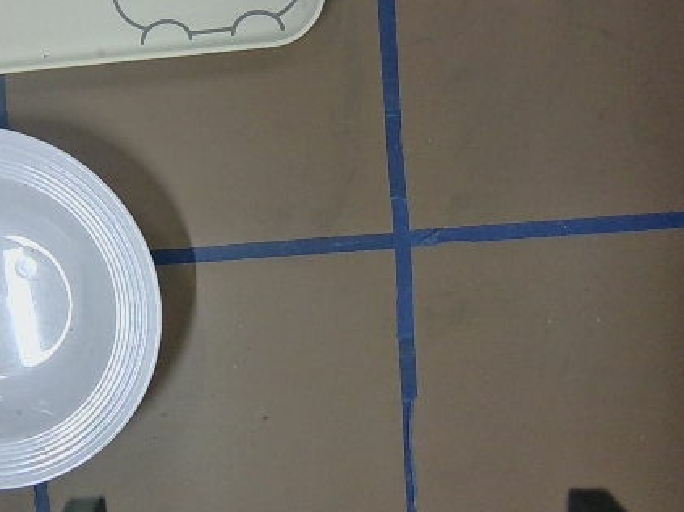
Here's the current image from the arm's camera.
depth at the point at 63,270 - 18 in
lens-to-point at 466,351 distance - 19 in
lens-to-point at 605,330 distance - 19 in
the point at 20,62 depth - 18 in
